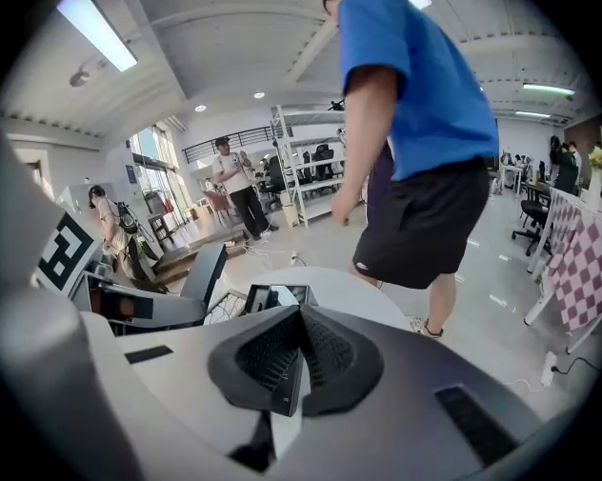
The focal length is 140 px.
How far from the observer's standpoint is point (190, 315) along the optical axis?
11.8cm

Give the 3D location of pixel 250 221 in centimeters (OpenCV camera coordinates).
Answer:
(-86.7, -32.4, 235.3)

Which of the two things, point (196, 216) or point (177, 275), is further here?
point (196, 216)

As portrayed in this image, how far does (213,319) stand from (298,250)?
5.182 feet

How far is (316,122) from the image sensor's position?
232.3 centimetres

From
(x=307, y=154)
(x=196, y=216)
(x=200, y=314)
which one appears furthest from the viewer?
(x=196, y=216)

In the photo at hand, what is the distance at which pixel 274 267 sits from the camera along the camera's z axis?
164.3 centimetres

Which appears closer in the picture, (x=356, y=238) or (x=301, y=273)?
(x=301, y=273)

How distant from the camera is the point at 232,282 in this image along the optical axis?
155.1 centimetres

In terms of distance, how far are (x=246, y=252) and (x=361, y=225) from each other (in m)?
1.817

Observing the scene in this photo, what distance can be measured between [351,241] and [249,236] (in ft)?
5.859

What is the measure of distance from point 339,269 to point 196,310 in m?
1.387

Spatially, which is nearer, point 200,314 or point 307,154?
point 200,314

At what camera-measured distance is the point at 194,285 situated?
167mm

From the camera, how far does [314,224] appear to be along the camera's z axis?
8.280 feet

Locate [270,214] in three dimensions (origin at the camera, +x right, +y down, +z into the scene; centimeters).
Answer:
(-58.6, -50.3, 274.6)

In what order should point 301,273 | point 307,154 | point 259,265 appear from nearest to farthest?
point 301,273 → point 259,265 → point 307,154

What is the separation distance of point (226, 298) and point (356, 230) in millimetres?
1937

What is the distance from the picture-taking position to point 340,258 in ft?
5.067

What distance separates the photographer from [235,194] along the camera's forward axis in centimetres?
208.2

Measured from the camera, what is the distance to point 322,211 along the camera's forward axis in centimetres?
249.4

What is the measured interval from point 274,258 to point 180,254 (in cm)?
185.9

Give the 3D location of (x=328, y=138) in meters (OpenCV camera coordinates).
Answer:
(0.475, -1.778, 2.174)
